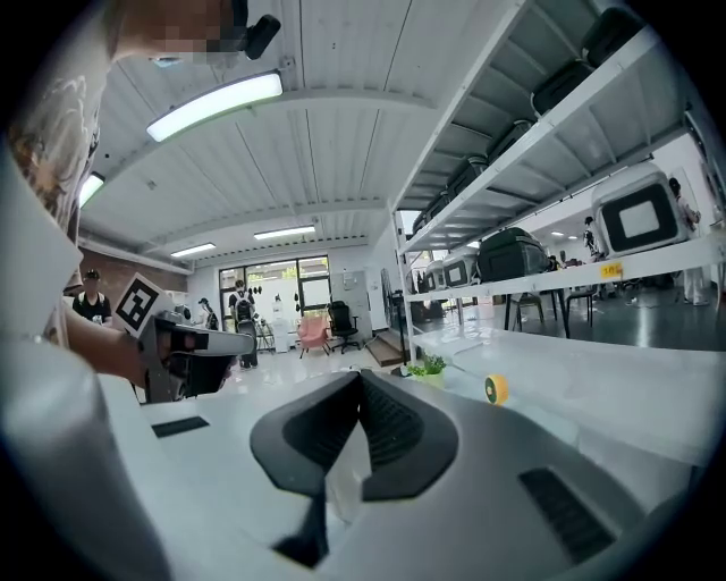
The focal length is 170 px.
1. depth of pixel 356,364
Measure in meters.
2.758 m
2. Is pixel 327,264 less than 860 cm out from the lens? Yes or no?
yes
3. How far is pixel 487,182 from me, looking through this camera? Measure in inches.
20.2 in
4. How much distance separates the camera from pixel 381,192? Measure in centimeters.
287.3 cm
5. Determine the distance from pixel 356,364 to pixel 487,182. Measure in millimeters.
2887 mm
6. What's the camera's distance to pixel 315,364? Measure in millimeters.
3007 mm
